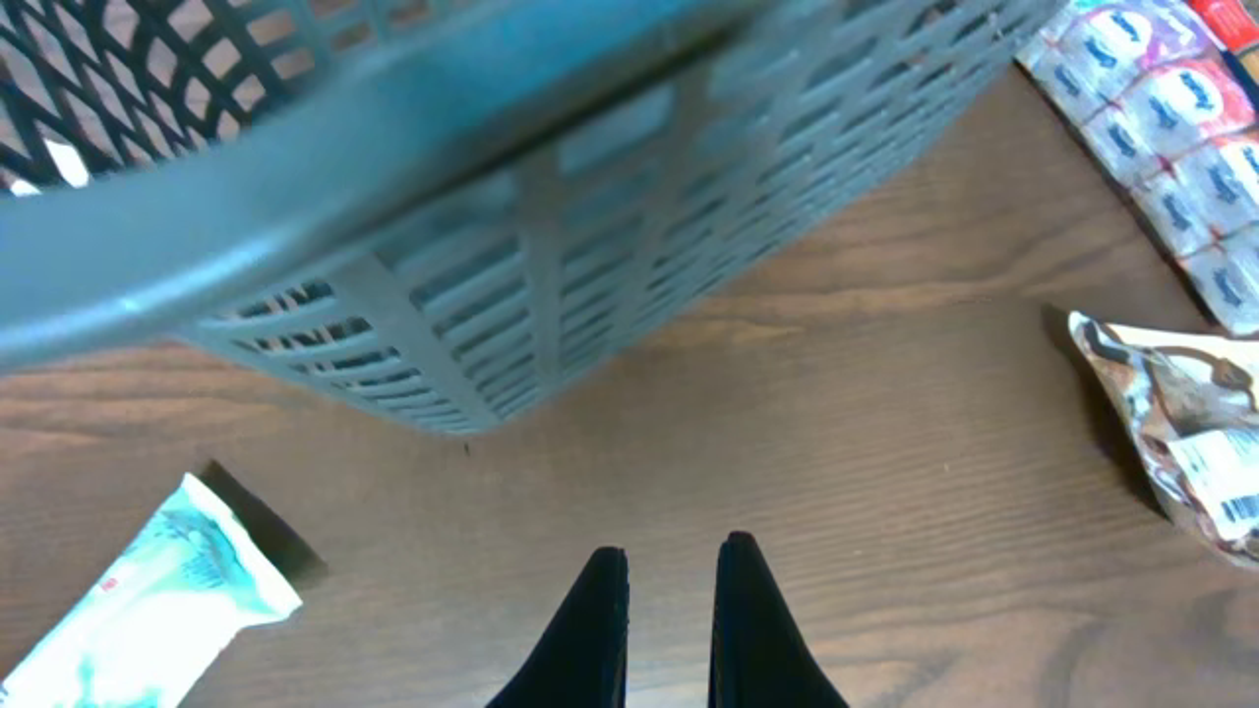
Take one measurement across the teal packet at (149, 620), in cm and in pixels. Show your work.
Real span ≈ 5.8 cm
Edges: (100, 577), (204, 669)
Span in the image = √((204 - 100)² + (669 - 577)²) = 139 px
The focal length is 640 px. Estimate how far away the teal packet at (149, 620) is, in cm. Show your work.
Depth = focal length · real span / span in the image = 640 · 5.8 / 139 = 26.7 cm
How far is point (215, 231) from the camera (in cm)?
6.3
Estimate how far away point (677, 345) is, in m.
0.360
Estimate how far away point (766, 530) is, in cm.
32.9
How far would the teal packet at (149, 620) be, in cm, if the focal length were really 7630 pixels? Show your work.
Depth = focal length · real span / span in the image = 7630 · 5.8 / 139 = 318.4 cm
